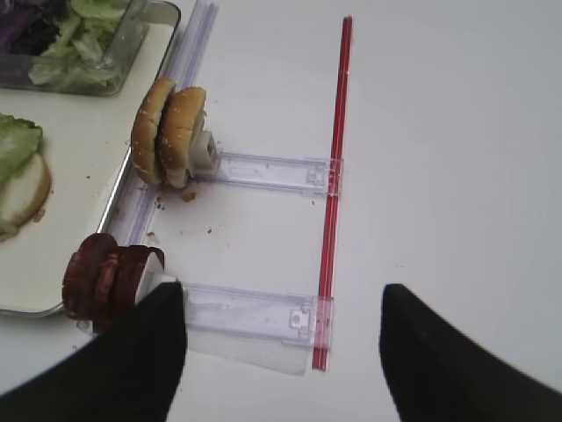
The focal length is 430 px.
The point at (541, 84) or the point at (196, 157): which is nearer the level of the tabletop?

point at (541, 84)

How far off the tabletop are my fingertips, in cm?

21.5

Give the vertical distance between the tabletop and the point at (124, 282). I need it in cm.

5.7

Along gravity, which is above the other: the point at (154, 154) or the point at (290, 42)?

point at (154, 154)

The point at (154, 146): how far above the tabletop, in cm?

7.5

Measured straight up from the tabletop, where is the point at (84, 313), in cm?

5.3

